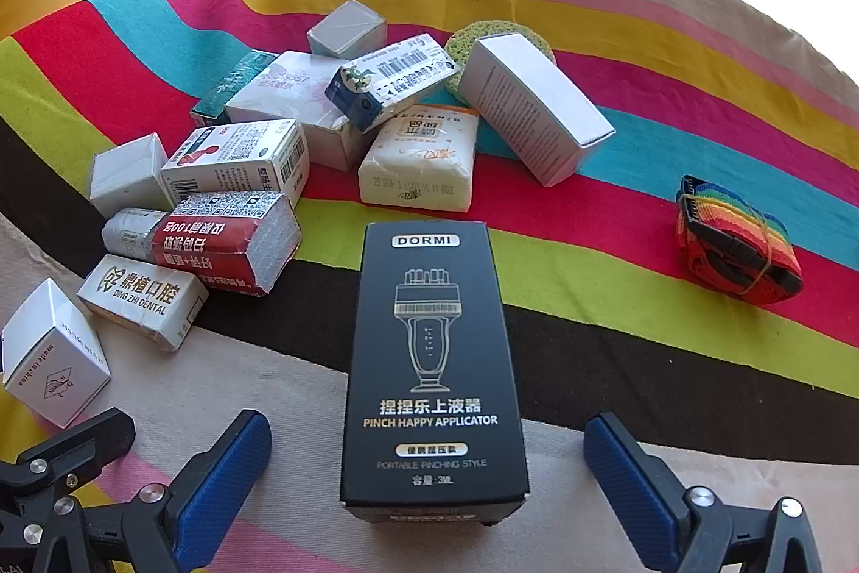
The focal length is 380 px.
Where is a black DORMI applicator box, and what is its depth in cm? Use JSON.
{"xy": [434, 443], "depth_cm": 7.1}
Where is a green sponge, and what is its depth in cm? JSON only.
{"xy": [458, 47], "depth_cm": 20.7}
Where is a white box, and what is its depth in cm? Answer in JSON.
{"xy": [532, 105], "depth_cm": 15.8}
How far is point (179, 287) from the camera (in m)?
0.13
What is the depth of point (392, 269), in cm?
9.7
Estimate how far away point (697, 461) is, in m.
0.10
